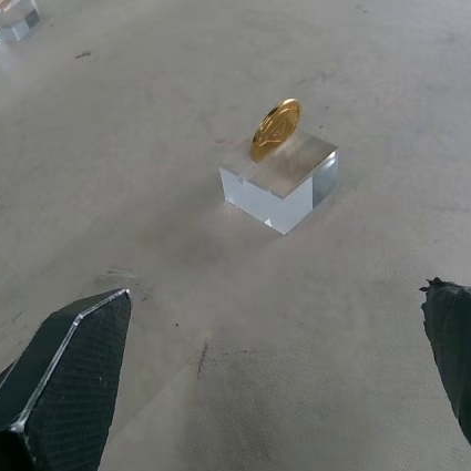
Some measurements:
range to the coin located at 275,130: 0.146m
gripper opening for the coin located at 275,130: 0.011m
